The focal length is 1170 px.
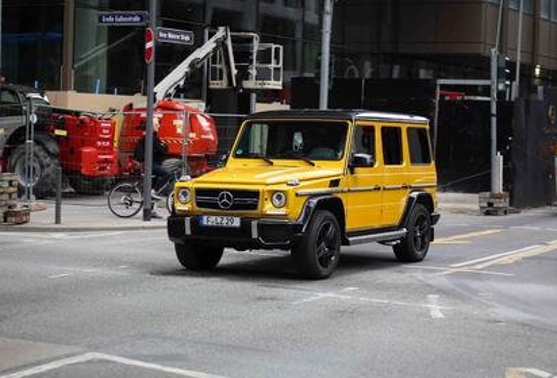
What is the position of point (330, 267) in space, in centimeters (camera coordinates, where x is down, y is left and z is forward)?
(91, -60, 1339)

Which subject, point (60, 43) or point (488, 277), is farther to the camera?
point (60, 43)

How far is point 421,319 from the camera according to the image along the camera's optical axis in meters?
10.6

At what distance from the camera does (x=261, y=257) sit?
51.5 ft

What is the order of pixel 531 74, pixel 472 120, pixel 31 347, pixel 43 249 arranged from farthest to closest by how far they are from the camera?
pixel 531 74
pixel 472 120
pixel 43 249
pixel 31 347

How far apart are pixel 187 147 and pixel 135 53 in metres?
7.03

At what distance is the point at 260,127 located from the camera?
1448 centimetres

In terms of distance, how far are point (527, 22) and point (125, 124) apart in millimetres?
24706

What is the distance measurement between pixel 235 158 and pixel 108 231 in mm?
6086

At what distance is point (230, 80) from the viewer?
35189mm

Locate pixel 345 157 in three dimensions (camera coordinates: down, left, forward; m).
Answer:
(-0.38, -0.80, 13.89)

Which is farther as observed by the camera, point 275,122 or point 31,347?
point 275,122

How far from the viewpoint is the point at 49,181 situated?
25110 millimetres

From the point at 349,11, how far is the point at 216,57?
36.7 ft

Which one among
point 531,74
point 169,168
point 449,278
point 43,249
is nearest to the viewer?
point 449,278

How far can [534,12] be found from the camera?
48758 millimetres

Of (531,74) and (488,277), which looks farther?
(531,74)

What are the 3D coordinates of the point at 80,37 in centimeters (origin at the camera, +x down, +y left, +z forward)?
(-409, 533, 3149)

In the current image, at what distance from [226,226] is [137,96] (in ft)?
67.6

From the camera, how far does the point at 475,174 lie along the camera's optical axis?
30793 millimetres

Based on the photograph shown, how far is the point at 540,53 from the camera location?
49.1 meters

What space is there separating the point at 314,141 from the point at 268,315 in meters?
4.06

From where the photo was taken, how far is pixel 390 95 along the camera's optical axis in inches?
1257
